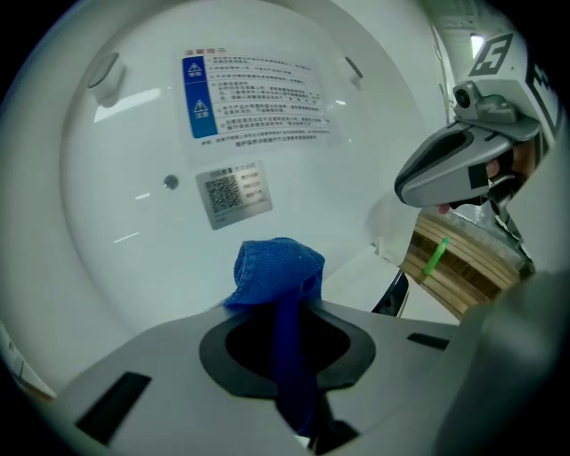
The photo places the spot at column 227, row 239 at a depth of four inches.
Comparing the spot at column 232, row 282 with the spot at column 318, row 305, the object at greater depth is the spot at column 232, row 282.
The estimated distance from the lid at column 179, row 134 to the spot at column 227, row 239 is three inches.
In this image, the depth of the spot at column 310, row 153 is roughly five inches.
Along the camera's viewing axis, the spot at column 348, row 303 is seven inches out.
